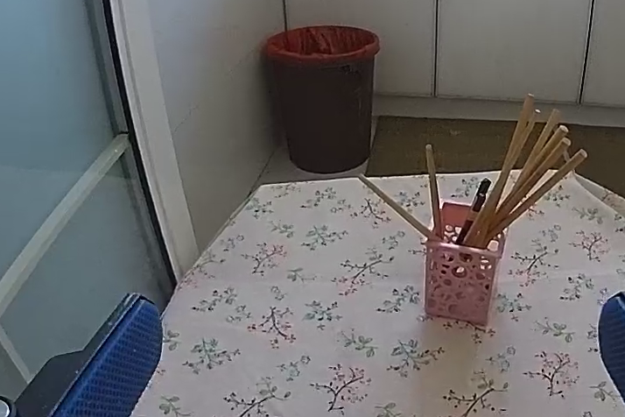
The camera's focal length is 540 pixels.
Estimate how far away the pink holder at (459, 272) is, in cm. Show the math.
Actual size ≈ 6.9 cm
Opposite edges: (426, 255), (497, 270)
Size in pixels = sqrt((497 - 426)^2 + (270 - 255)^2) = 73 px
Distance = focal length * actual size / size in pixels = 540 * 6.9 / 73 = 51.0 cm
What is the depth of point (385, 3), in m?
1.350
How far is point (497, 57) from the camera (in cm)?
138.7
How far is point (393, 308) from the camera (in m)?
0.556
